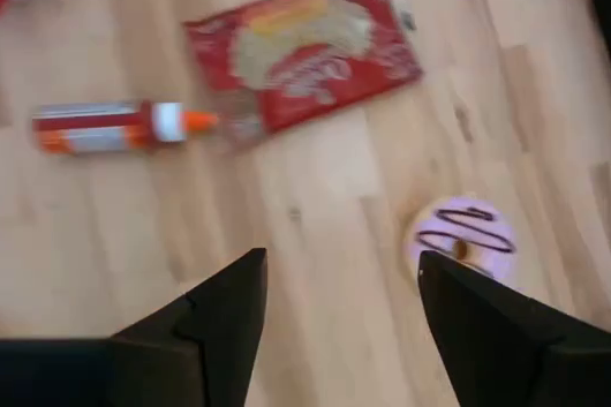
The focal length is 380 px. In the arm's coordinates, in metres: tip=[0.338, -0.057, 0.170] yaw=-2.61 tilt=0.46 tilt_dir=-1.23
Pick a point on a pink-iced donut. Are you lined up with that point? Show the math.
Pink-iced donut: pixel (466, 233)
Going straight down, the gripper lands at: (301, 247)
Offset right in the picture: about 0.126 m
Offset up in the picture: about 0.011 m
Picture right, in the arm's axes = (cos(yaw), sin(yaw)) = (cos(-2.61), sin(-2.61)) = (-0.862, -0.507)
Picture up, in the arm's axes = (-sin(yaw), cos(yaw)) = (0.507, -0.862)
Move = offset right * picture right + offset up * picture up = 0.126 * (-0.862, -0.507) + 0.011 * (0.507, -0.862) = (-0.103, -0.073) m
New position = tip + move = (0.338, -0.057) + (-0.103, -0.073) = (0.235, -0.130) m
Length of the move = sqrt((-0.103)^2 + (-0.073)^2) = 0.126 m
Lined up (within 0.02 m)? 0.126 >= 0.02, so no
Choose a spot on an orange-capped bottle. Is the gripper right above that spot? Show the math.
Orange-capped bottle: pixel (119, 127)
Going straight down, the gripper lands at: (301, 247)
Offset right in the picture: about -0.127 m
Offset up in the picture: about 0.082 m
Picture right, in the arm's axes = (cos(yaw), sin(yaw)) = (cos(-2.61), sin(-2.61)) = (-0.862, -0.507)
Picture up, in the arm's axes = (-sin(yaw), cos(yaw)) = (0.507, -0.862)
Move = offset right * picture right + offset up * picture up = -0.127 * (-0.862, -0.507) + 0.082 * (0.507, -0.862) = (0.151, -0.006) m
New position = tip + move = (0.338, -0.057) + (0.151, -0.006) = (0.489, -0.063) m
Length of the move = sqrt(0.151^2 + (-0.006)^2) = 0.151 m
Lined up (within 0.02 m)? 0.151 >= 0.02, so no
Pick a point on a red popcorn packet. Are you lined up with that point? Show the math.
Red popcorn packet: pixel (303, 57)
Going straight down, the gripper lands at: (301, 247)
Offset right in the picture: about -0.001 m
Offset up in the picture: about 0.144 m
Picture right, in the arm's axes = (cos(yaw), sin(yaw)) = (cos(-2.61), sin(-2.61)) = (-0.862, -0.507)
Picture up, in the arm's axes = (-sin(yaw), cos(yaw)) = (0.507, -0.862)
Move = offset right * picture right + offset up * picture up = -0.001 * (-0.862, -0.507) + 0.144 * (0.507, -0.862) = (0.074, -0.124) m
New position = tip + move = (0.338, -0.057) + (0.074, -0.124) = (0.412, -0.181) m
Length of the move = sqrt(0.074^2 + (-0.124)^2) = 0.144 m
Lined up (within 0.02 m)? 0.144 >= 0.02, so no
